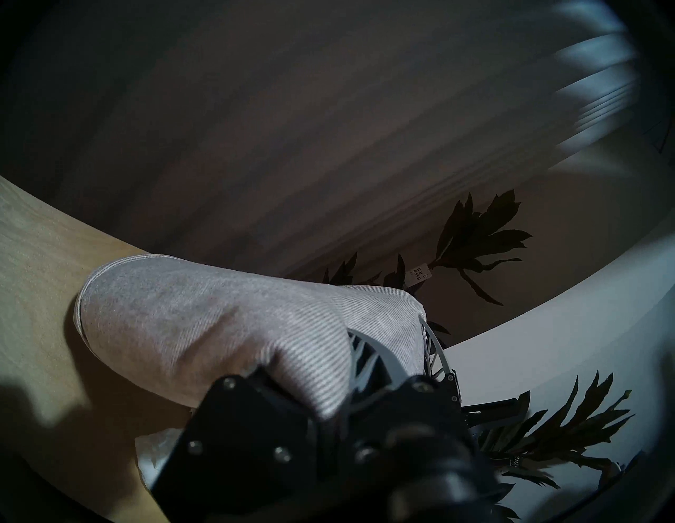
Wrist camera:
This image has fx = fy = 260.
> Depth to pixel (x=309, y=261), please. A rough figure will do.
About 52 inches
> Estimate how far from the lens pixel (x=561, y=187) is. A rough figure will do.
About 47 inches
> camera to pixel (x=365, y=88) longer than camera to pixel (x=374, y=214)? Yes or no?
No
> How far is pixel (x=517, y=286) from where the picture was taken? A rough figure will do.
About 43 inches
> Estimate the distance between the camera and pixel (x=244, y=136). A rough figure will do.
About 28 inches
> Need depth of pixel (x=533, y=212) from the camera. A rough figure will do.
About 47 inches
